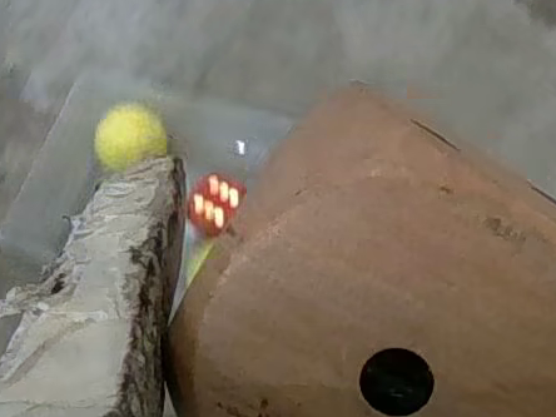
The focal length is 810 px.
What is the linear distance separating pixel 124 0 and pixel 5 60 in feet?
0.450

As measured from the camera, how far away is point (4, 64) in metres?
0.857

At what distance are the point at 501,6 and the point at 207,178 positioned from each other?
1.126 ft

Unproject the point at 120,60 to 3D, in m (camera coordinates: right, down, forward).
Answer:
(-0.158, -0.148, 0.838)

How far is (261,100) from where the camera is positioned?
31.27 inches

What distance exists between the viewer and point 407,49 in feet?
2.601

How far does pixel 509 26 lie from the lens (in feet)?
2.580

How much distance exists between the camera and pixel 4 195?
31.35 inches

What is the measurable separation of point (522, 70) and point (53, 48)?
1.560ft

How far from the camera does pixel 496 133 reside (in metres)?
0.742

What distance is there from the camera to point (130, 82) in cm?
82.7

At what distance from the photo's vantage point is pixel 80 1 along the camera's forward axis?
2.874 feet

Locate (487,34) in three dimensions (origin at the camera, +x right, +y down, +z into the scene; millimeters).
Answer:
(206, -169, 786)

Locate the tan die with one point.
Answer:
[402, 367]
